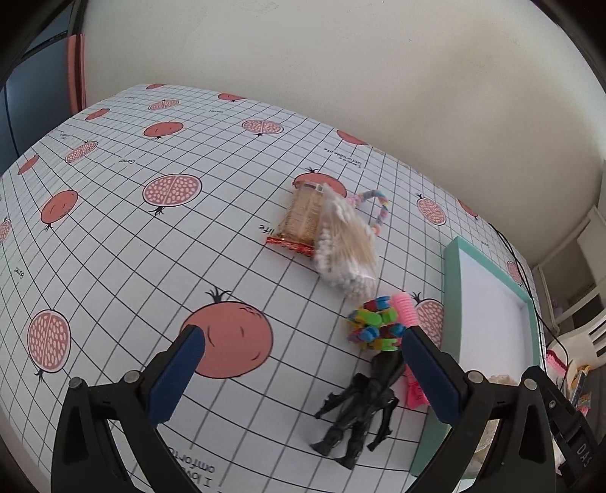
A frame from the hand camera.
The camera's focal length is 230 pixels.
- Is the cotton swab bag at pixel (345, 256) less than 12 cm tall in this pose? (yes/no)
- yes
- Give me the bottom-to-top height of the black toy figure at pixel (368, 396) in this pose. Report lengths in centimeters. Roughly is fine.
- It stands 3 cm high.
